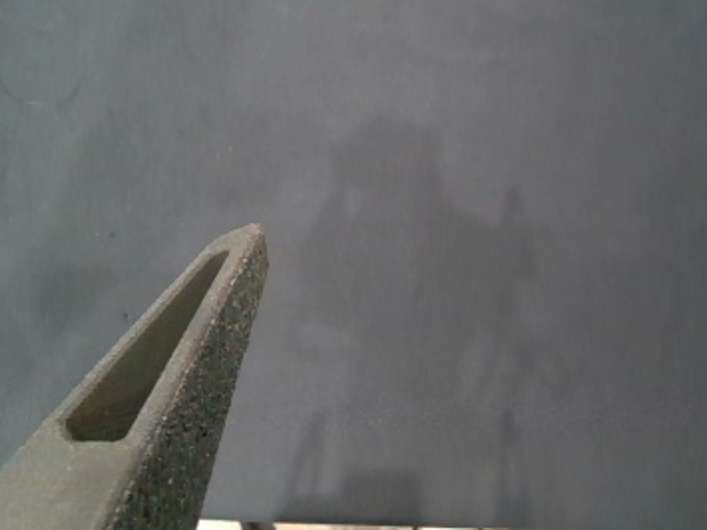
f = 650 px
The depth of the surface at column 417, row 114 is 386 mm.
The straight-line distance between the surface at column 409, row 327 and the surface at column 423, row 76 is 154 mm.
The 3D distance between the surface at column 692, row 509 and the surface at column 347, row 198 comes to 257 mm.
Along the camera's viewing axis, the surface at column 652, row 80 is 392 mm out.
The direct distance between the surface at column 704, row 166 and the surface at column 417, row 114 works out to 182 mm.
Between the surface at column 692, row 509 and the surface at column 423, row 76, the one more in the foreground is the surface at column 692, row 509.
